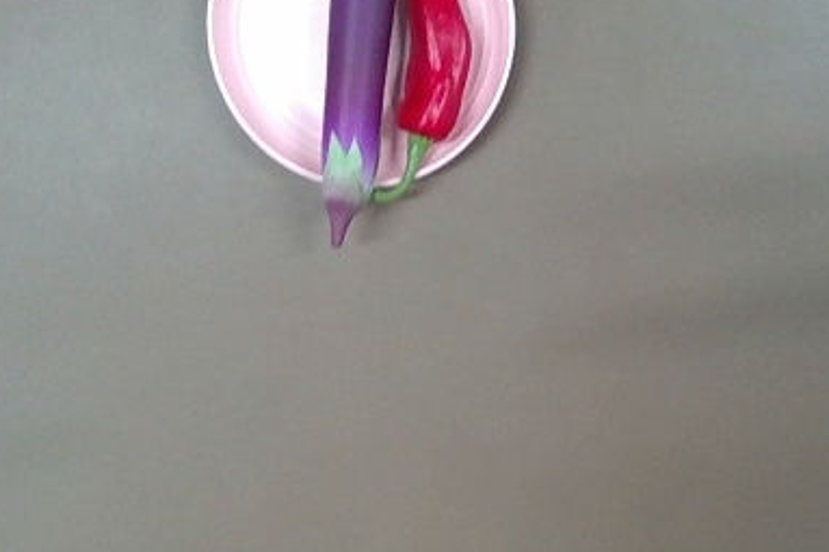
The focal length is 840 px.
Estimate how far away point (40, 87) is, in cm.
57.0
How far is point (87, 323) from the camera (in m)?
0.606
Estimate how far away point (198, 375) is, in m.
0.614
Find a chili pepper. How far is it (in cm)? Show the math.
Pixel: (440, 33)
Edges: (409, 62), (469, 71)
Span in pixels = sqrt((469 - 409)^2 + (71 - 62)^2) = 61 px
Real span: about 3.8 cm
Distance from the camera = focal length * real span / span in pixels = 840 * 3.8 / 61 = 52.3 cm
